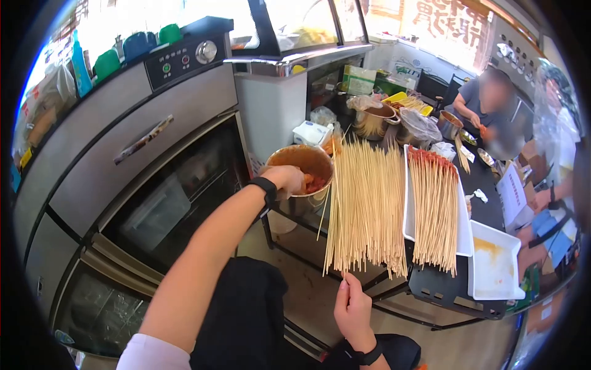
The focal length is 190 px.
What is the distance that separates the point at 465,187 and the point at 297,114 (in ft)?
2.381

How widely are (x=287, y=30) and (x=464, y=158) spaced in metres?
1.056

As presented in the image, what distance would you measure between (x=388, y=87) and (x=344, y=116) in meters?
0.474

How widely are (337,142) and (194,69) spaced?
1.634 ft

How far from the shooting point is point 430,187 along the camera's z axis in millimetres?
470

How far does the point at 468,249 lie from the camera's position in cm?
33.9

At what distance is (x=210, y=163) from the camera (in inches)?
27.04

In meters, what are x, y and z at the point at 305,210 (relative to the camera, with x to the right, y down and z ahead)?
(0.016, 0.065, 0.487)

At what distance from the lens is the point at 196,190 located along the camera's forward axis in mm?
655

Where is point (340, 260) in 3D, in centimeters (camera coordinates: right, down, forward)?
(9.2, 16.8, 39.8)

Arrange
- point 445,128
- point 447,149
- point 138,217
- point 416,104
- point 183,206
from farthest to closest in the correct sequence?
point 416,104 > point 445,128 > point 447,149 > point 183,206 > point 138,217

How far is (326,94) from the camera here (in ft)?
2.815

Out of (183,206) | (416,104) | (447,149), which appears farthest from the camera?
(416,104)

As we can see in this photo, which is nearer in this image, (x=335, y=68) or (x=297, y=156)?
(x=297, y=156)

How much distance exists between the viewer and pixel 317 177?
1.672 ft

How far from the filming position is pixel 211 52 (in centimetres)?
31.9

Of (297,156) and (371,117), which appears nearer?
(297,156)

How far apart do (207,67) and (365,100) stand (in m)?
0.520

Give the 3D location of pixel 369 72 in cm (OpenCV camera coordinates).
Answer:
(31.4, -50.6, 70.2)

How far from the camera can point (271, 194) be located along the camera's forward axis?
32.3cm

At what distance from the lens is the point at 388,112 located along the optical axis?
74.9 centimetres

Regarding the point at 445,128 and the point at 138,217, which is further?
the point at 445,128

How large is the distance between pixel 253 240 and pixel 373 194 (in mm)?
640
